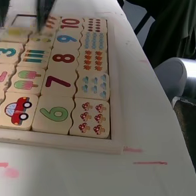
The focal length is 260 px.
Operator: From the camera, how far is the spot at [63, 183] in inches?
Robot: 6.3
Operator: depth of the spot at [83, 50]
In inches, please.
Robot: 10.4
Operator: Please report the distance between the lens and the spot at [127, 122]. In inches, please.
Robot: 8.0
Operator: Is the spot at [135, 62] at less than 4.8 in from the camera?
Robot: Nope.
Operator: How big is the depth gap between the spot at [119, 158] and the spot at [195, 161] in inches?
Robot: 3.4
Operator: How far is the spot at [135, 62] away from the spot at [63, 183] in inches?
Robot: 5.9
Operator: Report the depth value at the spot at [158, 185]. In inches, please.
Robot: 6.6
